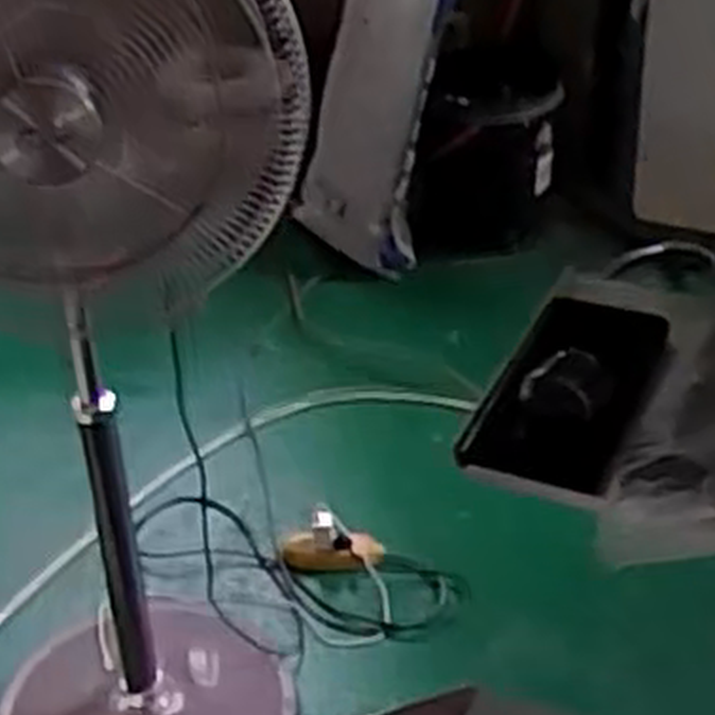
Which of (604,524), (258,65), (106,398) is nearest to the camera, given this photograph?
(604,524)

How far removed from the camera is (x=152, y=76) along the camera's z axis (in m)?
1.18

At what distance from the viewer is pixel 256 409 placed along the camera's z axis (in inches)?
90.80

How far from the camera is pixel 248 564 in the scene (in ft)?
6.54

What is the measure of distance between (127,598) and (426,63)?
100.2cm

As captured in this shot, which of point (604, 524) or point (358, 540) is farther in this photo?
point (358, 540)

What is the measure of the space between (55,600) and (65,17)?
38.76 inches

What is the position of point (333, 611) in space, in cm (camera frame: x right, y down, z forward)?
(-3.5, 37.3, 192.2)

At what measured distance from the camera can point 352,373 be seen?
2296 millimetres

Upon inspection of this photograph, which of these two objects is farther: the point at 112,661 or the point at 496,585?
the point at 496,585

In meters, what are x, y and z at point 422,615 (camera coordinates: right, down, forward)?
(0.095, 0.375, 1.903)

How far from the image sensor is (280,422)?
220.7cm

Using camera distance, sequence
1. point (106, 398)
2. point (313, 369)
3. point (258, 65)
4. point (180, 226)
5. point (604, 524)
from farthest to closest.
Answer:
point (313, 369) > point (106, 398) > point (180, 226) > point (258, 65) > point (604, 524)

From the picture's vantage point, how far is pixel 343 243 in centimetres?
242.0

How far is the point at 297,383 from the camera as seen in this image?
2329 millimetres

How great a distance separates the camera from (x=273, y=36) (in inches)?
44.37

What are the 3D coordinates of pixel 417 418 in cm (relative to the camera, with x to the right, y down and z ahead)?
(9.9, 10.2, 217.2)

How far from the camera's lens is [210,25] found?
111.1 cm

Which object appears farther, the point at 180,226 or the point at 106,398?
the point at 106,398

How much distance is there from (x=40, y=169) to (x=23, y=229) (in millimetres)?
145

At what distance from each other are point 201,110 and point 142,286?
0.18 metres

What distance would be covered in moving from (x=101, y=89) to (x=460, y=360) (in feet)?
3.86

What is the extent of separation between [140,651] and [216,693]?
134mm
